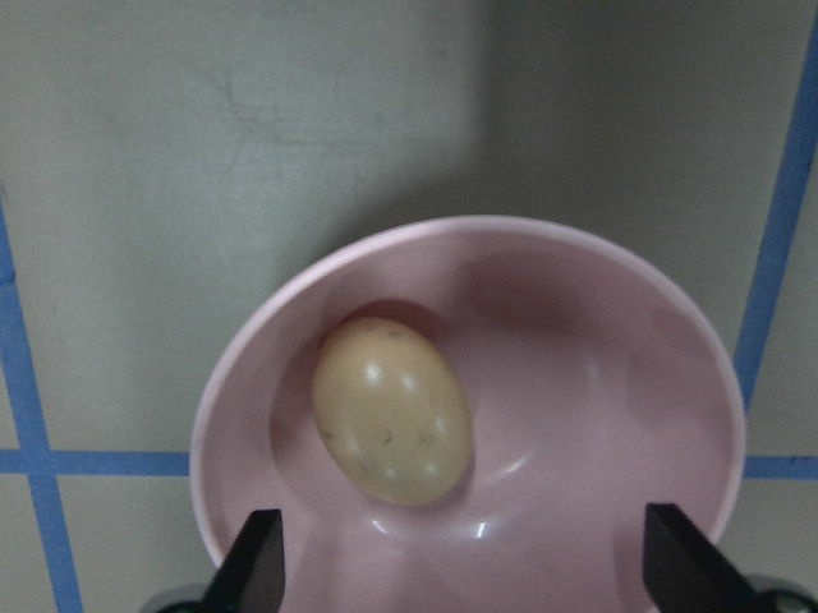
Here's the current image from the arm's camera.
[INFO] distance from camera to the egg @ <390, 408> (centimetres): 15.8
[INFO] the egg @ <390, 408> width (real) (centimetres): 4.1
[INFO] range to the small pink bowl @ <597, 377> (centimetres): 17.8
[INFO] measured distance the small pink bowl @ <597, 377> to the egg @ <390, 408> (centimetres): 6.5
